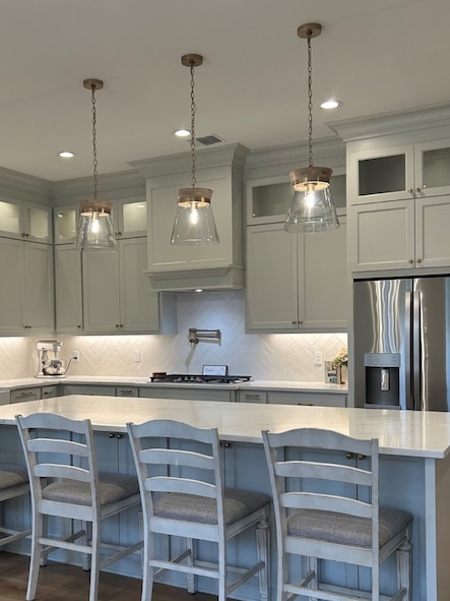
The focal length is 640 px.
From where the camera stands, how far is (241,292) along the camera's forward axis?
5.90 metres

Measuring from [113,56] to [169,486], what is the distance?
2290 mm

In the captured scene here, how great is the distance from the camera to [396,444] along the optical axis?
2493 mm

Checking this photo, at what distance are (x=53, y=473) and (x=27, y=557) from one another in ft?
3.26

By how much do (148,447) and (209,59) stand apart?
7.00ft

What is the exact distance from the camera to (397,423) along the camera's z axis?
9.88 feet

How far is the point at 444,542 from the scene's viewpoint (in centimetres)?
259

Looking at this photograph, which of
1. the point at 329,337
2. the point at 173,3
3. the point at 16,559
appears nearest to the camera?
the point at 173,3

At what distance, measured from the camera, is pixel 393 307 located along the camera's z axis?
15.3ft

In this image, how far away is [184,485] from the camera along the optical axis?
2674mm

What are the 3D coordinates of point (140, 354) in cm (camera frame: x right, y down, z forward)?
(-86, 55, 642)

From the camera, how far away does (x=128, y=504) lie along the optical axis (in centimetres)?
314

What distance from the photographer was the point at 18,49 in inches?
132

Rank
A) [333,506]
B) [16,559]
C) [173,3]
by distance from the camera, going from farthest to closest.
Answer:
1. [16,559]
2. [173,3]
3. [333,506]

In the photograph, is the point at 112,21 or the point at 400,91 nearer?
the point at 112,21

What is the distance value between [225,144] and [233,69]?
157cm

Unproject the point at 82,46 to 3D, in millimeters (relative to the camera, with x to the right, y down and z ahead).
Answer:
(-743, -1318, 3362)

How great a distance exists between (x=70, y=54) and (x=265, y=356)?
3.24 metres

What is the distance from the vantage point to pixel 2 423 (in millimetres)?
3394

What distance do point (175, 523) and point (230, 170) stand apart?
341 cm

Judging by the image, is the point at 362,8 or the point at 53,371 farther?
the point at 53,371

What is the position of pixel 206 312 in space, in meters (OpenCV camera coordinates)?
(-0.18, 0.12, 6.10)

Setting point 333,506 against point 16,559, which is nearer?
point 333,506
